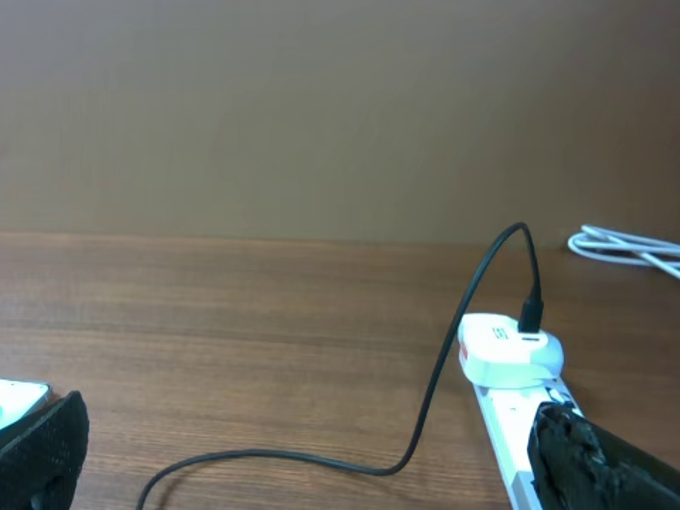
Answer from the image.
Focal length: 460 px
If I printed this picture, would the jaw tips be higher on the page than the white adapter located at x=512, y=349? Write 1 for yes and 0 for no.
0
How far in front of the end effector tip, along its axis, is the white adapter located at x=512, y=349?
20.3 cm
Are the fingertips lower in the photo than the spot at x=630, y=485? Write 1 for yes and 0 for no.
0
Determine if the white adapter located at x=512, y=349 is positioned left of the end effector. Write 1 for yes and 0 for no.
0
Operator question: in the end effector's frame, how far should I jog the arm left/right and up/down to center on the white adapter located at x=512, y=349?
14.5 cm to the right and 13.0 cm down
